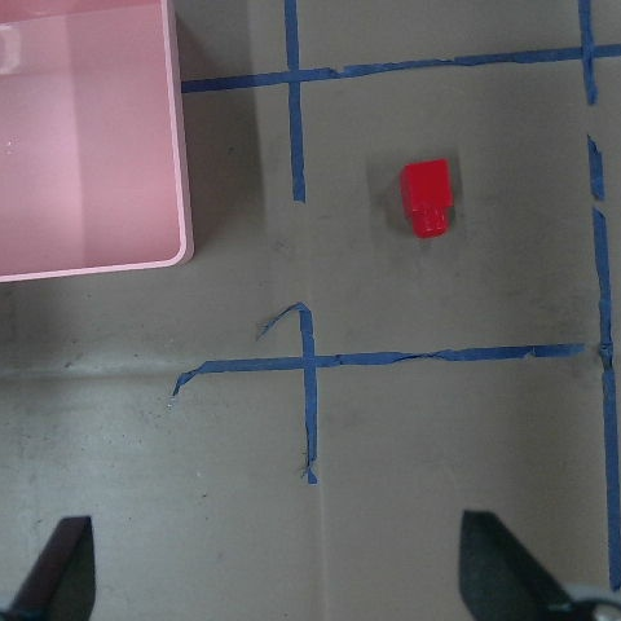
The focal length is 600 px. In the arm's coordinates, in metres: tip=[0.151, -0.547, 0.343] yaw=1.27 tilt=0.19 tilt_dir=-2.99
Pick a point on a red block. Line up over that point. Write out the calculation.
Red block: at (424, 196)
Where the gripper would land: (281, 404)
Gap right in the picture ≈ 0.114 m
Gap up in the picture ≈ 0.161 m
Picture right, in the arm's axes = (cos(yaw), sin(yaw)) = (cos(1.27), sin(1.27)) = (0.296, 0.955)
Picture up, in the arm's axes = (-sin(yaw), cos(yaw)) = (-0.955, 0.296)
Move = gap right * picture right + gap up * picture up = 0.114 * (0.296, 0.955) + 0.161 * (-0.955, 0.296) = (-0.120, 0.157) m
Target = tip + move = (0.151, -0.547) + (-0.120, 0.157) = (0.031, -0.390) m
Length of the move = sqrt((-0.120)^2 + 0.157^2) = 0.198 m
Already lined up (within 0.02 m)? 0.198 >= 0.02, so no
